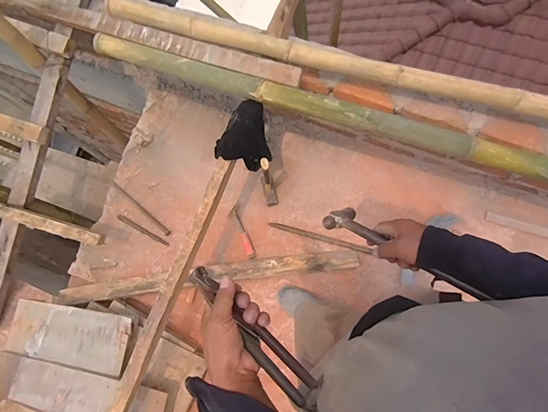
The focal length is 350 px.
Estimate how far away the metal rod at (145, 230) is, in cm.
149.0
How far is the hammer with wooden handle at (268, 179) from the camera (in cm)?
132.9
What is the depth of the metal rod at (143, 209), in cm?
151.2
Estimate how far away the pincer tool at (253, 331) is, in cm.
47.8
